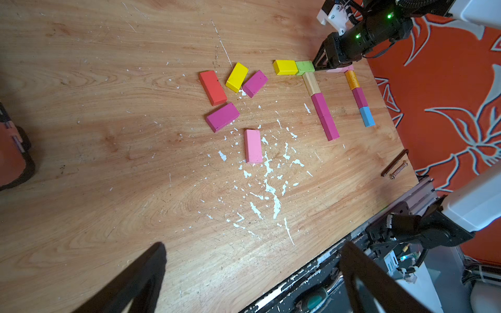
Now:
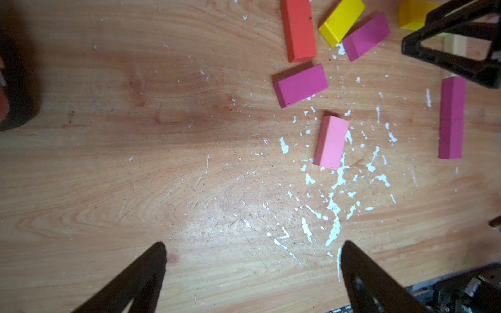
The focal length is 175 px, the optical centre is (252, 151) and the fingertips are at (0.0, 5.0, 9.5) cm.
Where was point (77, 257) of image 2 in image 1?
[71, 280]
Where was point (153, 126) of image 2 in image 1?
[126, 163]
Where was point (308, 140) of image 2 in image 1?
[238, 148]
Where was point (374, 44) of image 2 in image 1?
[261, 86]
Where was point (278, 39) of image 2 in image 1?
[202, 95]
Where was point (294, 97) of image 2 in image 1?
[221, 124]
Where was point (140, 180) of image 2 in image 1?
[120, 203]
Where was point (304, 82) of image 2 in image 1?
[224, 114]
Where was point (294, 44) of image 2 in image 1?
[211, 95]
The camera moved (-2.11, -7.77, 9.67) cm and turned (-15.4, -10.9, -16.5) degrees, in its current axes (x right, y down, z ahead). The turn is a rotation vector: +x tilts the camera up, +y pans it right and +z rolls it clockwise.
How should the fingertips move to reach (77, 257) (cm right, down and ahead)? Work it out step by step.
Match in image 1: (71, 280)
Lens distortion: small
Without the rotation = (71, 280) rotated by (15.4, 10.9, 16.5) degrees = (127, 169)
Shift in y = 169 − 257 = -88 px
Pixels from centre = 169 − 151 = 18 px
Depth = (focal length × move down − pixels from centre × move ahead) / shift = (175 × (-7.77) − 18 × 9.67) / (-88) = (-1359.75 − 174.06) / (-88) = -1533.81 / (-88) = 17.4 cm
Right of the camera ≈ -17.4 cm
Down from the camera ≈ 9.9 cm
From the fingertips = (right, down, depth) − fingertips = (-17.4, 9.9, 17.4) − (0.0, 5.0, 9.5) = (-17.4, 4.9, 7.9) cm
Between the fingers? no
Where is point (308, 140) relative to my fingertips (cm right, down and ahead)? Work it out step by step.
Match in image 1: (238, 148)
Lens distortion: small
Without the rotation = (238, 148) rotated by (15.4, 10.9, 16.5) degrees = (280, 101)
Shift in y = 101 − 140 = -39 px
Pixels from centre = 101 − 151 = -50 px
Depth = (focal length × move down − pixels from centre × move ahead) / shift = (175 × (-7.77) − (-50) × 9.67) / (-39) = (-1359.75 − (-483.5)) / (-39) = -876.25 / (-39) = 22.5 cm
Right of the camera ≈ 7.1 cm
Down from the camera ≈ -1.3 cm
From the fingertips = (right, down, depth) − fingertips = (7.1, -1.3, 22.5) − (0.0, 5.0, 9.5) = (7.1, -6.3, 13.0) cm
Between the fingers? no
